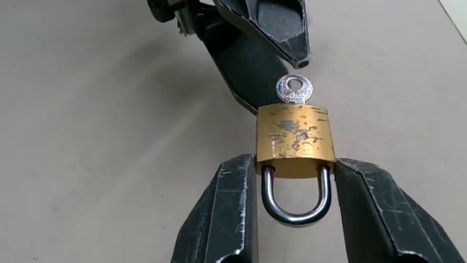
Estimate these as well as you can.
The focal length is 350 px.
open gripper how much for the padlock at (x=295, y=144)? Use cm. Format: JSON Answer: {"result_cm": 2.3}
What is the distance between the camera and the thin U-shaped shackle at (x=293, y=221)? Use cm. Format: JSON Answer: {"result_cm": 9.7}
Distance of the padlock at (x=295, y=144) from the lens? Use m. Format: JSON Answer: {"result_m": 0.103}
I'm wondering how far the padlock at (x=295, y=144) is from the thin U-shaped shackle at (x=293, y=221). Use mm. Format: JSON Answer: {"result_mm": 22}
